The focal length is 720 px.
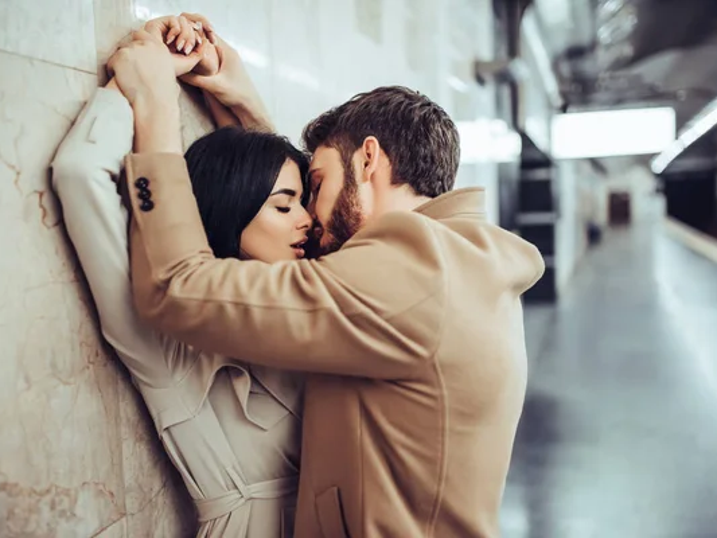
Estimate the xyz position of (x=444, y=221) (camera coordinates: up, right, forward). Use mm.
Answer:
(87, 157, 1312)

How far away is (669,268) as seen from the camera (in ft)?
50.0

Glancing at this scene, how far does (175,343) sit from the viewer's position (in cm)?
133

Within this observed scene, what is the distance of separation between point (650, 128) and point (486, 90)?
9329mm

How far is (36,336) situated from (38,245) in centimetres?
14

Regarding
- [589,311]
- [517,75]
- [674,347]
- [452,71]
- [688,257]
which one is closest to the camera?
[452,71]

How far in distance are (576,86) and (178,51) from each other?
44.4 ft

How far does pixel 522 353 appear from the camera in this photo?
1421 millimetres

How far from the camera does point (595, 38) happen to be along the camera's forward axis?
30.8 feet

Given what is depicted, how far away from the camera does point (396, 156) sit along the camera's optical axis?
152 centimetres

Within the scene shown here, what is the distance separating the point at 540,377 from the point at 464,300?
16.2 feet

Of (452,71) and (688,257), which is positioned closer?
(452,71)

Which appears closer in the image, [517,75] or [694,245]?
[517,75]

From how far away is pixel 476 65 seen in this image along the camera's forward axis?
5.22 meters

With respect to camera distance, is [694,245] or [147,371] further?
[694,245]

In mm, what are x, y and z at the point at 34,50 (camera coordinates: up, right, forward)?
(338, -501, 1107)

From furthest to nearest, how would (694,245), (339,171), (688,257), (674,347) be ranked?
1. (694,245)
2. (688,257)
3. (674,347)
4. (339,171)

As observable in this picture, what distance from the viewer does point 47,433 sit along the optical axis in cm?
113

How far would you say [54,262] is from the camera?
116cm

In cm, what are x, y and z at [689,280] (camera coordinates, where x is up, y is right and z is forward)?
(-20, 584, 1278)

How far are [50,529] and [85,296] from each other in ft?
1.25

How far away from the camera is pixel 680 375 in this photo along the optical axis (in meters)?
5.81

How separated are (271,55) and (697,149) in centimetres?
2909
